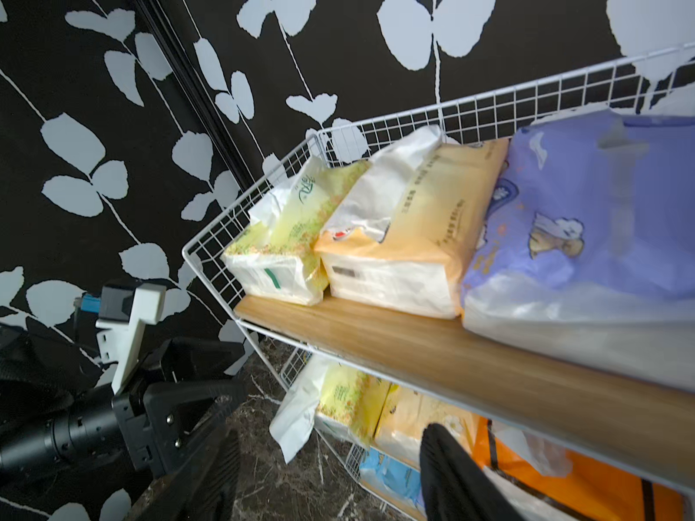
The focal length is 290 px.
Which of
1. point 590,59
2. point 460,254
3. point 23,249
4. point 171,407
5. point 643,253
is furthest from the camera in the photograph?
point 23,249

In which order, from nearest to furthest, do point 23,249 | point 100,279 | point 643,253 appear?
point 643,253
point 23,249
point 100,279

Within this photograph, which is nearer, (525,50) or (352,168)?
(352,168)

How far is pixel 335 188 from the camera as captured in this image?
9.12 inches

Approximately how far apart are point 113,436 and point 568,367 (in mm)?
330

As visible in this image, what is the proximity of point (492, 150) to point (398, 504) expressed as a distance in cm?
49.0

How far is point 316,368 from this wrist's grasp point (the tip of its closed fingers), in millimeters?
217

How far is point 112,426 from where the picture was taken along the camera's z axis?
0.23 m

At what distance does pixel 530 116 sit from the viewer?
374 millimetres

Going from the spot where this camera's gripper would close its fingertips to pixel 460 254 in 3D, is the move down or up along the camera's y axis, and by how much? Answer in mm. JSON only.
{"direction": "up", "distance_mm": 55}

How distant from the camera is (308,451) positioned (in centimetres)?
55.8

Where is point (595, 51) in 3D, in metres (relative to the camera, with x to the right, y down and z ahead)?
(0.244, -0.194, 0.314)

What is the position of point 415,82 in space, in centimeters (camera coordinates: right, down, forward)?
(9.0, -22.7, 41.3)

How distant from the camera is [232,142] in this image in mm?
702

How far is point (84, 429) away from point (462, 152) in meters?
0.36

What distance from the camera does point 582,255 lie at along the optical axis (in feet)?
0.41

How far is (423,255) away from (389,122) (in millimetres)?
375

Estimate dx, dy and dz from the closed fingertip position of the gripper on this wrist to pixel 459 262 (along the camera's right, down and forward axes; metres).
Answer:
(0.061, -0.052, 0.055)

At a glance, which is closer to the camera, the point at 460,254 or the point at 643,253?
the point at 643,253

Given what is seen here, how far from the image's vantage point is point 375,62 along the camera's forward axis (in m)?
0.42

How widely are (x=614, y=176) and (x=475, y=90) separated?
11.97 inches

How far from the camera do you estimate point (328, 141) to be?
0.56 metres

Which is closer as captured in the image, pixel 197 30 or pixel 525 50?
pixel 525 50

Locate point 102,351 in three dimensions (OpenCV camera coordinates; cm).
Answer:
(-21.8, 7.5, 24.1)

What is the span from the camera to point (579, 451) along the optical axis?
0.404 feet

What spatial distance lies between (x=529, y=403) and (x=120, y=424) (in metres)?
0.28

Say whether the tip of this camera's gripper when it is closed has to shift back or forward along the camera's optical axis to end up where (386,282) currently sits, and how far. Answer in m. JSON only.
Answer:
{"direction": "forward", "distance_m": 0.085}
